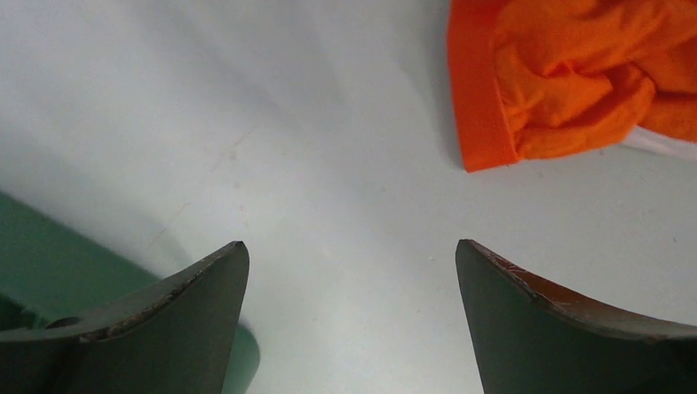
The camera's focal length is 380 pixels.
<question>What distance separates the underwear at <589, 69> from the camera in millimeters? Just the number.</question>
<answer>181</answer>
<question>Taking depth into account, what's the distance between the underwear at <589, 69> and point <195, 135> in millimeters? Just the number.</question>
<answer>228</answer>
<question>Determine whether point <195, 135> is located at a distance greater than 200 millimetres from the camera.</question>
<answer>Yes</answer>
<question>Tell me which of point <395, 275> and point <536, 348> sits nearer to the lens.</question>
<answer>point <536, 348></answer>
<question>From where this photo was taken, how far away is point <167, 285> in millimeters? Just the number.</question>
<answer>100</answer>
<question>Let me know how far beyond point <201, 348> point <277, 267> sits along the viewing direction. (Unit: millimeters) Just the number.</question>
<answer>153</answer>
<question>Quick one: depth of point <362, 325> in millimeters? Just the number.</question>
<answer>255</answer>
